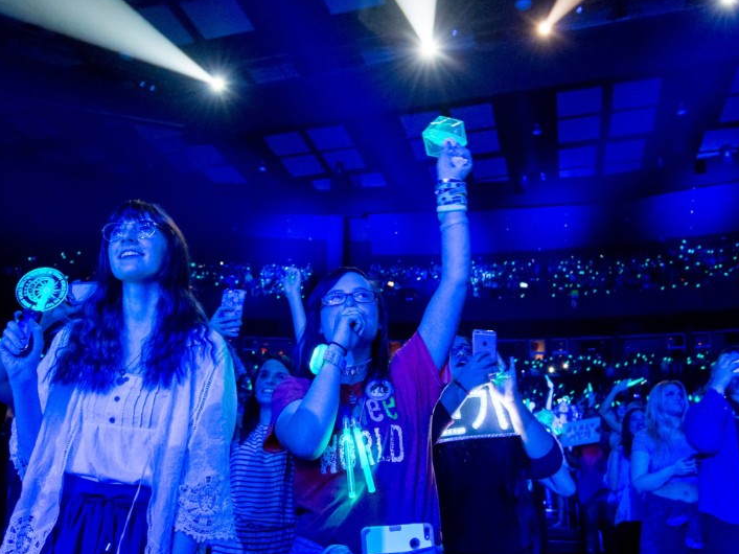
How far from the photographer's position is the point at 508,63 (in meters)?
9.05

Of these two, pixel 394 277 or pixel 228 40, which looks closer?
pixel 228 40

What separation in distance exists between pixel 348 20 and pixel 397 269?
10.5 metres

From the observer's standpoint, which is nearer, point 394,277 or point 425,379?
point 425,379

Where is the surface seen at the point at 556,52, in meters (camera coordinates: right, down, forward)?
(2.29, -2.76, 8.83)

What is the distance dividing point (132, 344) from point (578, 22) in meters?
8.71

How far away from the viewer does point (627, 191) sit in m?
15.0

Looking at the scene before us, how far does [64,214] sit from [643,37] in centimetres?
864

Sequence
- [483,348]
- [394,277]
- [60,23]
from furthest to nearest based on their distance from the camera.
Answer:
[394,277] > [60,23] > [483,348]

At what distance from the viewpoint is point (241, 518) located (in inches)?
128

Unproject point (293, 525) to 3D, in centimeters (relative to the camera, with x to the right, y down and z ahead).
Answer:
(-36, 115, 330)

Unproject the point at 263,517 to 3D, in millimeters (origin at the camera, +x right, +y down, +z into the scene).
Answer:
(-487, 1106, 3253)

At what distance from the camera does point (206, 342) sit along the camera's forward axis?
2070 mm

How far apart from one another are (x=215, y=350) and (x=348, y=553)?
26.7 inches

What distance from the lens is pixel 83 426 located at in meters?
1.88

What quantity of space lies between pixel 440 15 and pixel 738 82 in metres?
5.48

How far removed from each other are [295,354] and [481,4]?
7.21m

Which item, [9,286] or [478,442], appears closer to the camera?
[478,442]

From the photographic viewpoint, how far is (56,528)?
1741mm

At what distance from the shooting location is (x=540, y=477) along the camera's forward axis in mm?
3545

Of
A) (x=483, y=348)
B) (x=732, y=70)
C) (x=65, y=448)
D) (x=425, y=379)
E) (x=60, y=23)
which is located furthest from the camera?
(x=732, y=70)

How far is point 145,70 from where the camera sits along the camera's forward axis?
9228 millimetres

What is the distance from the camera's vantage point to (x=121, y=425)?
1863 mm
